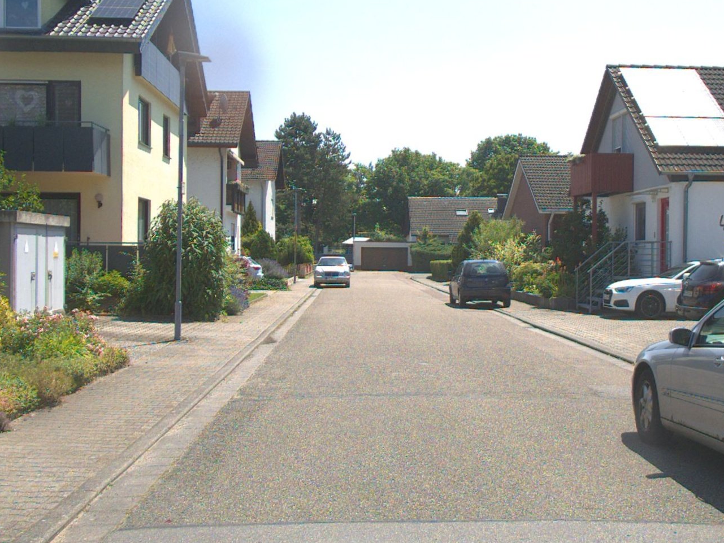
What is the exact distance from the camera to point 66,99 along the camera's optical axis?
24.1m

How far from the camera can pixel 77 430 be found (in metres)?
8.14

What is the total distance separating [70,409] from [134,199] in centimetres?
1709

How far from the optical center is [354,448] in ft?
23.6

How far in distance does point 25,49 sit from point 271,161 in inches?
1663

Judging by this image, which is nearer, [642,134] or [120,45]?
[120,45]

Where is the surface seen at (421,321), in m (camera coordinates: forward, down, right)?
(20.76, 1.09, 1.36)

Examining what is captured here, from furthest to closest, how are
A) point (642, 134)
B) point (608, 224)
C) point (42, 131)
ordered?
point (608, 224), point (642, 134), point (42, 131)

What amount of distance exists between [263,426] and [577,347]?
28.9ft

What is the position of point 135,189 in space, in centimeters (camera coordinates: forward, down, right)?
(2546, -217, -627)

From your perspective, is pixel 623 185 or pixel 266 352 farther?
pixel 623 185

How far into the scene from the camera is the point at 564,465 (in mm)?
6565

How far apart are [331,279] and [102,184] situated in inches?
818

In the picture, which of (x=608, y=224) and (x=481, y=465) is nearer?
(x=481, y=465)

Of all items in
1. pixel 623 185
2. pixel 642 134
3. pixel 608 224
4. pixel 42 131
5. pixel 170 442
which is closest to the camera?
pixel 170 442

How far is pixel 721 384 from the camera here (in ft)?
20.8

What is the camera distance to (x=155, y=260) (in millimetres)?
20512

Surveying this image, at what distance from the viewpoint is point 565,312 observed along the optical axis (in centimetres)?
2479

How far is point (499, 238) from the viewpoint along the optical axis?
43.0m

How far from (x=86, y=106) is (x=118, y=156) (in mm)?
1494

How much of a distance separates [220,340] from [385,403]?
738cm

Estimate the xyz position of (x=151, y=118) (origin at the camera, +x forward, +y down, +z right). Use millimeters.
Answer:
(27607, -4398, -6344)

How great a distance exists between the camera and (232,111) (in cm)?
4572
